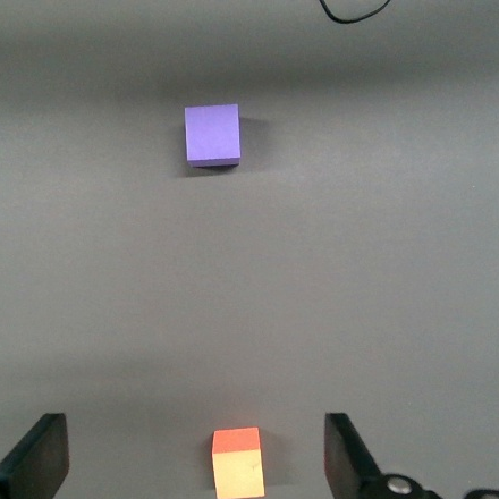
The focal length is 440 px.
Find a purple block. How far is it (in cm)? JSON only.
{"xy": [211, 125], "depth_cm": 50.2}
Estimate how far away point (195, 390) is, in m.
0.59
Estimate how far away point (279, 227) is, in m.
0.57
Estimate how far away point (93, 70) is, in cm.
55.7
